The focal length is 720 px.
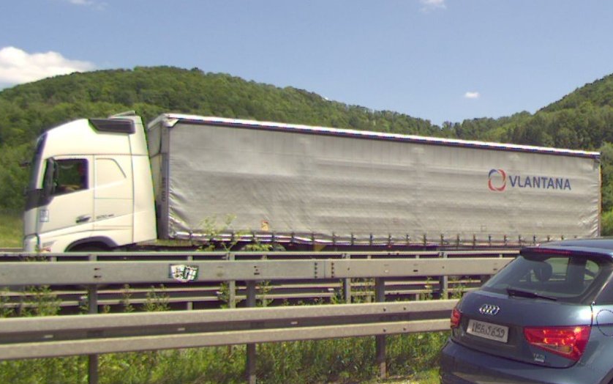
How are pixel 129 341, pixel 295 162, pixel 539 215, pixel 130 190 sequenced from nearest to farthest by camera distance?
pixel 129 341
pixel 130 190
pixel 295 162
pixel 539 215

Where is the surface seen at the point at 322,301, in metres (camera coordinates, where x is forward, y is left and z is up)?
(8.09, -0.19, -1.17)

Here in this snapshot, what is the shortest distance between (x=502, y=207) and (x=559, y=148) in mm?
2777

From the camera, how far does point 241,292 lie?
6.96m

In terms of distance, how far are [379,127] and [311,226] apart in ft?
10.7

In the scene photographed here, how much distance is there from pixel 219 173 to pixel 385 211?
178 inches

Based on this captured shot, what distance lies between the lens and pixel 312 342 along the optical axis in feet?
24.4

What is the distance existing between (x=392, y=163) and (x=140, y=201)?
662 centimetres

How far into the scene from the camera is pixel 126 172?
1752 centimetres

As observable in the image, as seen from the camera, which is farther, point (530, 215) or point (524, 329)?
point (530, 215)

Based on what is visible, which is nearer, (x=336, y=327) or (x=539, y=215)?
(x=336, y=327)

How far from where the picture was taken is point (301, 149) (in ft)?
62.6

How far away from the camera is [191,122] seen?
18299 mm

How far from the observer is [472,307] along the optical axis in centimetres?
431

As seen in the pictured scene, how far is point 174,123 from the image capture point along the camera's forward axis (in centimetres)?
1823

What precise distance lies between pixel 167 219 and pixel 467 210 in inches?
333

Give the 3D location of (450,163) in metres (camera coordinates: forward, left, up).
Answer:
(20.61, -4.19, 0.82)

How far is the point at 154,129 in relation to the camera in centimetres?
1809

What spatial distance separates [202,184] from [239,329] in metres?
12.1

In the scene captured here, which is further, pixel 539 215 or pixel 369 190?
pixel 539 215

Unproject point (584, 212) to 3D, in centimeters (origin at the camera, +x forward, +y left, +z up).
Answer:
(2234, -903, -63)

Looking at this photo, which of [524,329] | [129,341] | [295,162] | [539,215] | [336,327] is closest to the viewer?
[524,329]

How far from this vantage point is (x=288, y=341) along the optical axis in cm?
731
